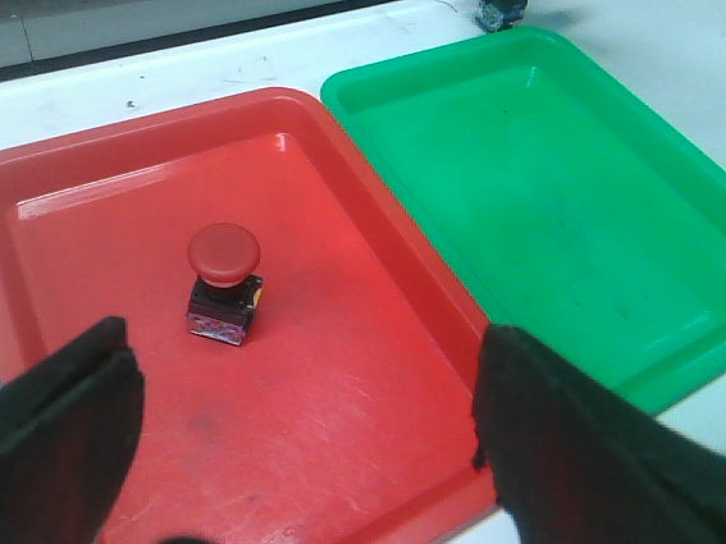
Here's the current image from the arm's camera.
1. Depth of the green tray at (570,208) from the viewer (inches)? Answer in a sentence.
The green tray at (570,208) sits 19.2 inches from the camera.
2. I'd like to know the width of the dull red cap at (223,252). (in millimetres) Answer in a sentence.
Edge to edge, the dull red cap at (223,252) spans 36 millimetres.
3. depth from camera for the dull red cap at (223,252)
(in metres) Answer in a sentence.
Measured from the camera, the dull red cap at (223,252) is 0.330 metres away.
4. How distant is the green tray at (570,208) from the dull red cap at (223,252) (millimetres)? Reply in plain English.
Straight-line distance, the dull red cap at (223,252) to the green tray at (570,208): 292 millimetres.
